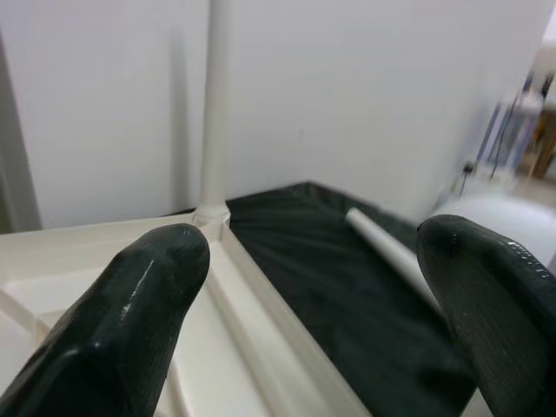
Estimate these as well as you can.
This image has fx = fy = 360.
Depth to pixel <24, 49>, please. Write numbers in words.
three hundred eighty-one millimetres
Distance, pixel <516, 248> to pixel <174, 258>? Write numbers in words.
seventy-three millimetres
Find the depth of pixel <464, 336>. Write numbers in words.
eighty-one millimetres
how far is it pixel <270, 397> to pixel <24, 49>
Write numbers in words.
four hundred thirty-eight millimetres
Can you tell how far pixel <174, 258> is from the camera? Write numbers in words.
eighty millimetres
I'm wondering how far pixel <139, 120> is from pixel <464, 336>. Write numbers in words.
four hundred ninety-three millimetres
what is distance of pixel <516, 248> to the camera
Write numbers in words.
seventy-two millimetres
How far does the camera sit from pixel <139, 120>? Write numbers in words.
four hundred eighty-seven millimetres
